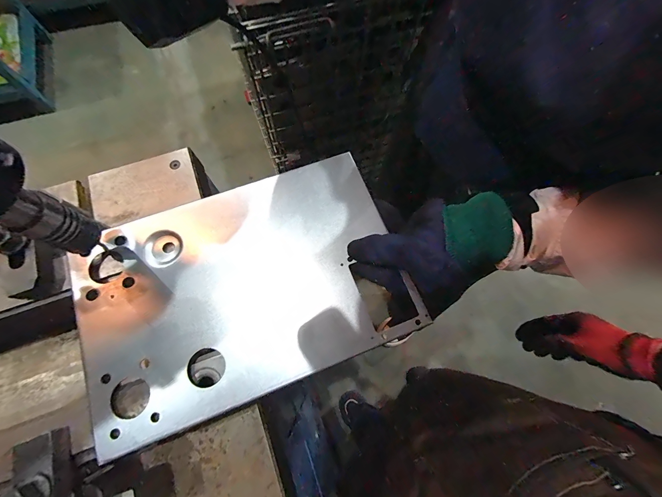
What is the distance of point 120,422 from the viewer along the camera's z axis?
24.7 centimetres

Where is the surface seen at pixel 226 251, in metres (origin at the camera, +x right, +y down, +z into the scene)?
(-0.106, 0.003, 0.296)

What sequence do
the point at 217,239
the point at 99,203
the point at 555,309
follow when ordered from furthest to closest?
the point at 555,309, the point at 99,203, the point at 217,239

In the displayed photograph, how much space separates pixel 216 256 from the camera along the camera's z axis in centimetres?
29.4

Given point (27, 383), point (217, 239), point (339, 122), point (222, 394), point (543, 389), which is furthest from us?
point (543, 389)

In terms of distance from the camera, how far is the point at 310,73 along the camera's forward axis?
0.57 meters

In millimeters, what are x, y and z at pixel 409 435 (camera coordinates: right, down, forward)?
(123, 292, 461)

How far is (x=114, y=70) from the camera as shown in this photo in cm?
141.2

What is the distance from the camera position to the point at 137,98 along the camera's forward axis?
1.49 meters

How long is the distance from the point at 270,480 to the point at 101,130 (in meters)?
1.69

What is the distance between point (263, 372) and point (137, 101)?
1753 millimetres

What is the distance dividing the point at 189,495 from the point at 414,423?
0.33m

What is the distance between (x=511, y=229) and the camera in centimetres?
26.1

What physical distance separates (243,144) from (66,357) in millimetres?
1178

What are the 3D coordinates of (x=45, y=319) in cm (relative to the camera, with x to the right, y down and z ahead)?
(-33.0, 8.2, 34.0)

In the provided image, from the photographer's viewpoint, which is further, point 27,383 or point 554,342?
point 554,342

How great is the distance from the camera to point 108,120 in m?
1.42

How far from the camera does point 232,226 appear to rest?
0.30 metres

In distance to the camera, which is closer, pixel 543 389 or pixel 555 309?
pixel 543 389

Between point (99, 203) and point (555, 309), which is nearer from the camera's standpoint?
point (99, 203)

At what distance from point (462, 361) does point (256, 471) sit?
3.102 feet

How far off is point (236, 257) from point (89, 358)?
0.15 m

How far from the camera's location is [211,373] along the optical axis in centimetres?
26.3
